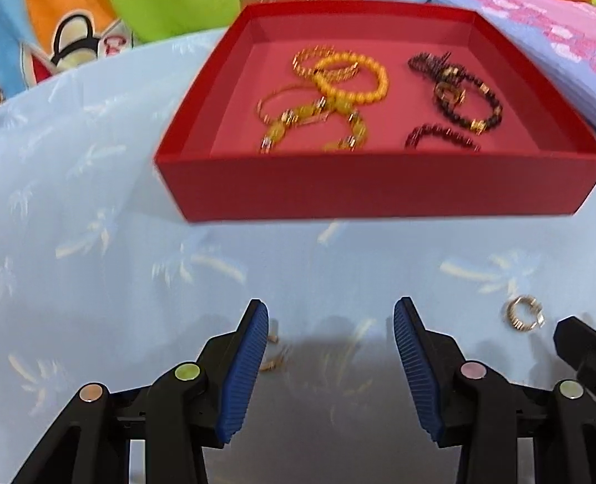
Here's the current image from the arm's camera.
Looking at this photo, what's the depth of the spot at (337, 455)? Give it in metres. 0.117 m
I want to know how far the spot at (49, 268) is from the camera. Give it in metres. 0.183 m
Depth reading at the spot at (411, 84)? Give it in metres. 0.254 m
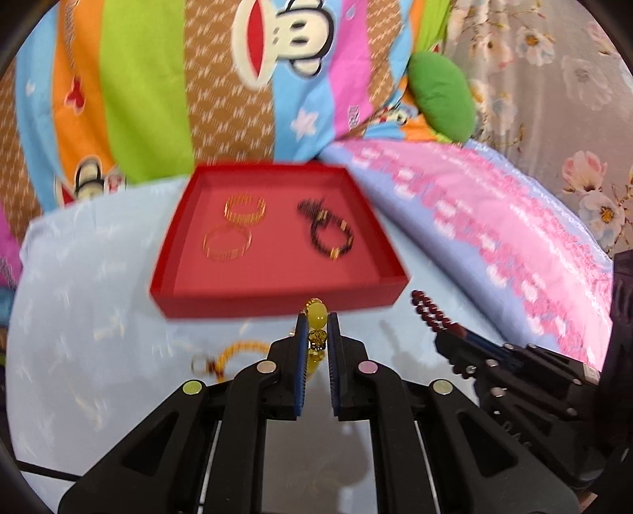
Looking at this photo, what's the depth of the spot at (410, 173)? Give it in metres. 0.427 m
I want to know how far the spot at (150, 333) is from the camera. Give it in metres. 0.193 m
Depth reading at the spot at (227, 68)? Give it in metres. 0.275 m
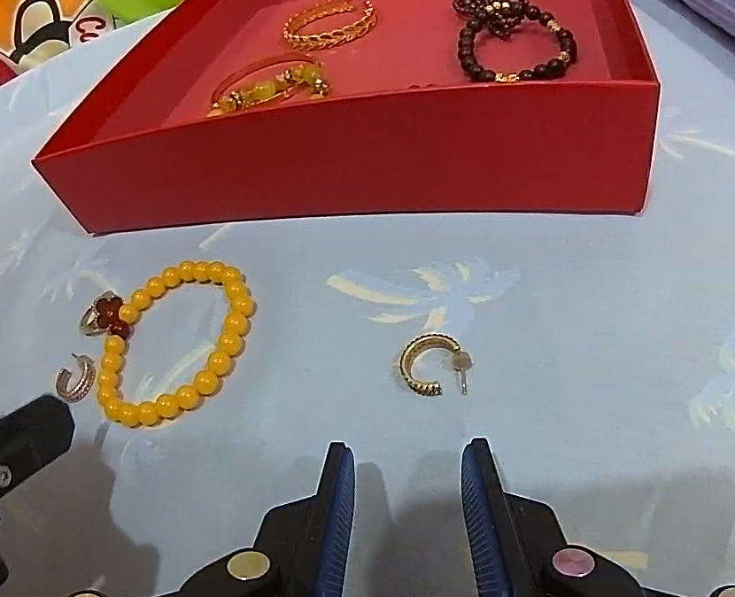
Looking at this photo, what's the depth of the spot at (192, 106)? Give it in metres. 0.293 m
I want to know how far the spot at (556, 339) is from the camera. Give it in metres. 0.146 m
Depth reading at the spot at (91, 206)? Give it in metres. 0.223 m
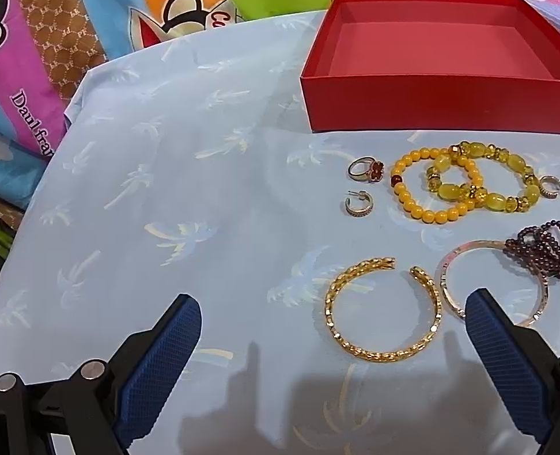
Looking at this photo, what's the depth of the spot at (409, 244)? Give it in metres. 0.194 m
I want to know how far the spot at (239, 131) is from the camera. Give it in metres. 0.305 m
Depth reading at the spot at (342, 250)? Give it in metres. 0.204 m
